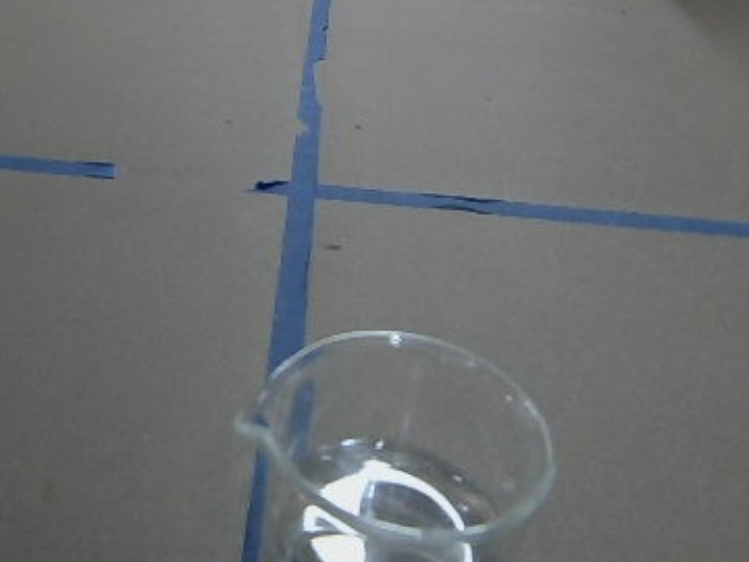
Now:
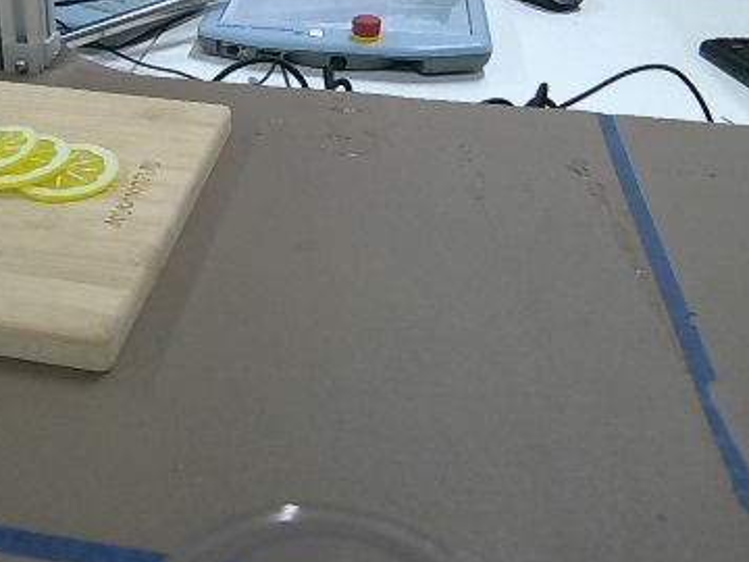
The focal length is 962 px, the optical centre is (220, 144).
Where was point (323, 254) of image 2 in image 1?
out of view
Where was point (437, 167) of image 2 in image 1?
out of view
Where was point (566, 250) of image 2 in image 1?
out of view
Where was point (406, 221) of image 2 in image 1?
out of view
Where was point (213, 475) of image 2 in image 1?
out of view
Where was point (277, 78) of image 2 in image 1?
out of view
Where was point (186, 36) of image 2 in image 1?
out of view
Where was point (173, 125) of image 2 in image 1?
out of view
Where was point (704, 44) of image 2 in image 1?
out of view
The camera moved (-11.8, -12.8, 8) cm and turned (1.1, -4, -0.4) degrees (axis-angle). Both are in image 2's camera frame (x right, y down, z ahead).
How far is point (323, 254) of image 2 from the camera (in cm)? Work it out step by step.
Same point in image 1: out of view, so can't triangulate
Estimated depth: about 47.1 cm
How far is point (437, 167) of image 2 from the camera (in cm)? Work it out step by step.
Same point in image 1: out of view, so can't triangulate
Estimated depth: about 55.7 cm
